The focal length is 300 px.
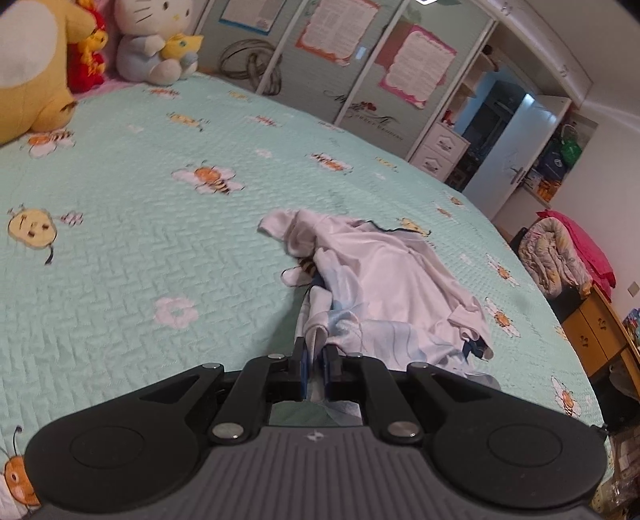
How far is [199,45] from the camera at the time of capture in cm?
91.2

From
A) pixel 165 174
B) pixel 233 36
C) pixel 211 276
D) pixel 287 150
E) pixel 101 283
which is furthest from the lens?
pixel 233 36

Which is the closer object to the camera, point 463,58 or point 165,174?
point 165,174

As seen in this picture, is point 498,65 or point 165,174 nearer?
point 165,174

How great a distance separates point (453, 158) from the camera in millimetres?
2296

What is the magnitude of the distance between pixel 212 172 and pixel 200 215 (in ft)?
0.521

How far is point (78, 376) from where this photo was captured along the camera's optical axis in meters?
0.196

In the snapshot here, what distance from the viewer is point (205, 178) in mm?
524

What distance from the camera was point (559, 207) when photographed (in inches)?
78.56

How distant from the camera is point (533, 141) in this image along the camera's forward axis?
6.989 ft

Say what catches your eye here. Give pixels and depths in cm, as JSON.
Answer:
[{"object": "shirt", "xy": [383, 280], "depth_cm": 52.1}, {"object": "bedspread", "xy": [160, 240], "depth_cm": 36.4}]

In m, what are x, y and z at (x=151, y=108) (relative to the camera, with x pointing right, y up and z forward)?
(-0.474, 0.475, 0.672)

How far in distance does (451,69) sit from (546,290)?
5.933 ft

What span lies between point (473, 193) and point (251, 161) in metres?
3.199

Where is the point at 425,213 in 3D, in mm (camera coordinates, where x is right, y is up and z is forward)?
(385, 207, 977)

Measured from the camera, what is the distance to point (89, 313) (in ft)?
0.802

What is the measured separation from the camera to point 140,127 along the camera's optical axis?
1.865 ft

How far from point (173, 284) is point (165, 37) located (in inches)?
42.74
